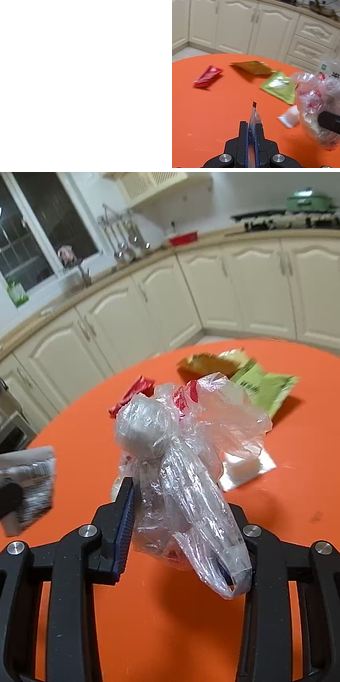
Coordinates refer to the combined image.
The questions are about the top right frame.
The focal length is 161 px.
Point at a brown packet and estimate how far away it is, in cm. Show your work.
Location: (251, 68)
Opposite edges: (234, 62), (273, 72)
Apparent size = √((273 - 234)² + (72 - 62)²) = 40 px
Real size ≈ 13.0 cm
Depth = focal length · real size / apparent size = 161 · 13.0 / 40 = 52.3 cm
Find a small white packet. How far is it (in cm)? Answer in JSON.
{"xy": [289, 117], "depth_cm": 37.7}
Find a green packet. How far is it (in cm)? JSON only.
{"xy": [279, 87], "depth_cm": 47.7}
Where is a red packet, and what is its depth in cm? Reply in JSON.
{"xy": [208, 78], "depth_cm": 43.8}
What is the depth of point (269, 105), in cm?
41.1
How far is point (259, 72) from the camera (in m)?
0.503
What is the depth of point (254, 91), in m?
0.444
